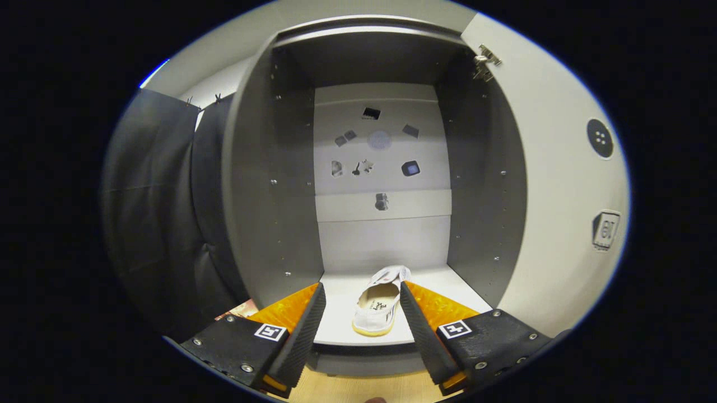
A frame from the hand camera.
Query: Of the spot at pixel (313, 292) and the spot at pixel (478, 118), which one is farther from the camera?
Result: spot at pixel (478, 118)
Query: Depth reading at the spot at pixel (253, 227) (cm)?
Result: 18.5
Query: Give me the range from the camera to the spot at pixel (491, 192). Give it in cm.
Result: 26.2
